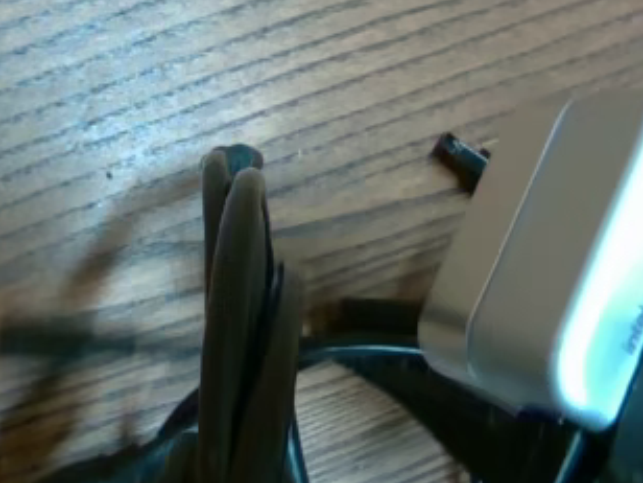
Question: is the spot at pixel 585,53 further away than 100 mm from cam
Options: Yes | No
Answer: Yes

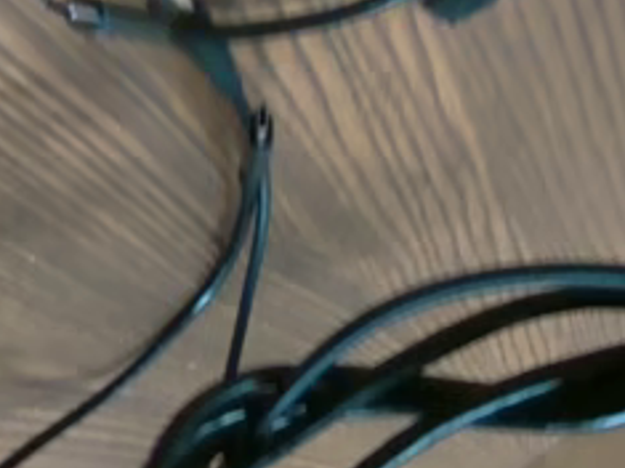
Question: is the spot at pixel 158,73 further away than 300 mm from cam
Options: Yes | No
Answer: No

